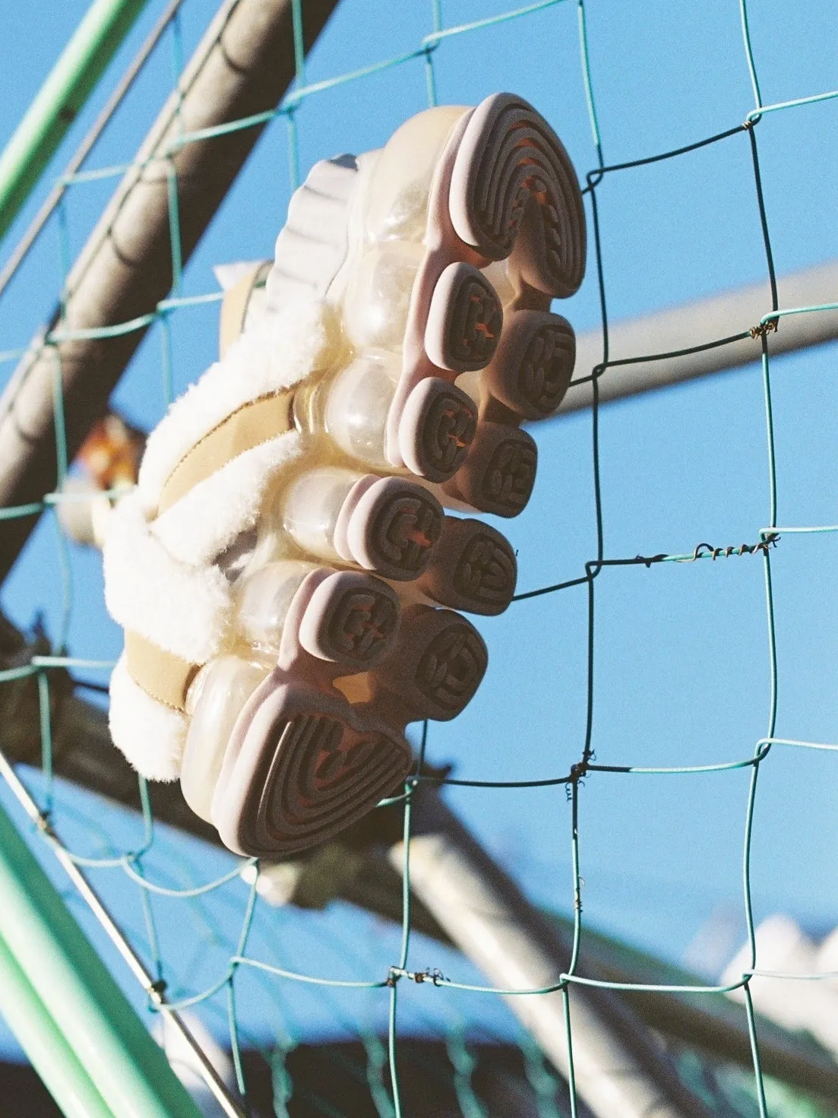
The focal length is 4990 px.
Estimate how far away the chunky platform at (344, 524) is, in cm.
165.4
